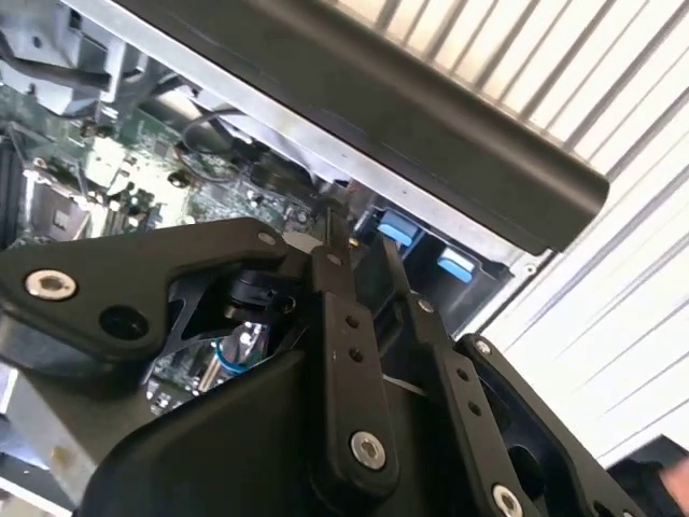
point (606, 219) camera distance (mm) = 323
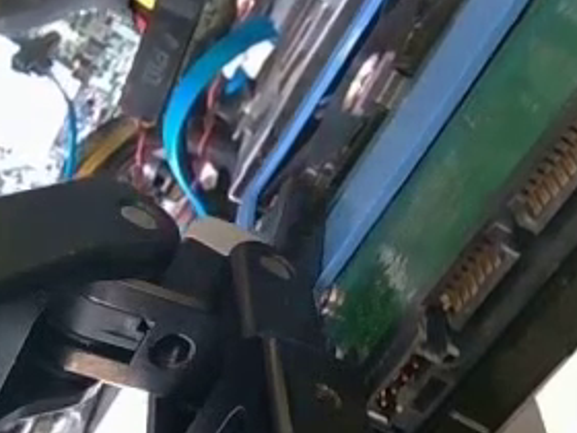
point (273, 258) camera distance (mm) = 119
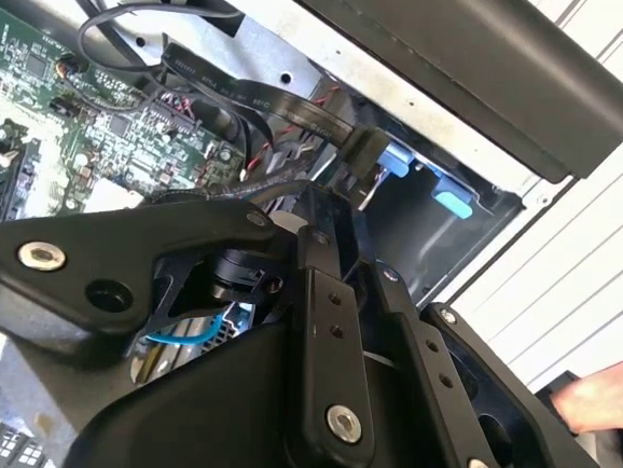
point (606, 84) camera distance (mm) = 135
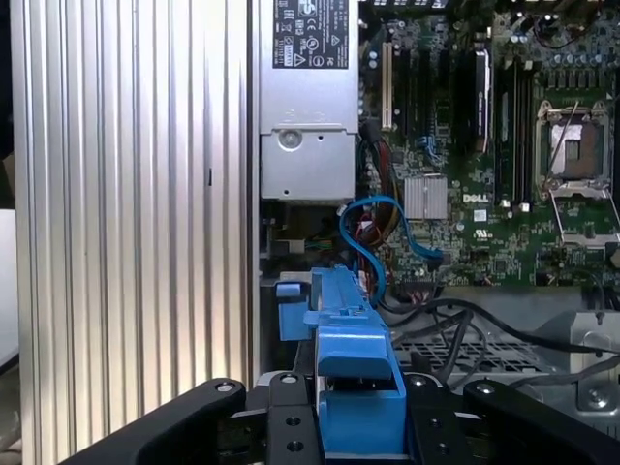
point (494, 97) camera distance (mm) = 383
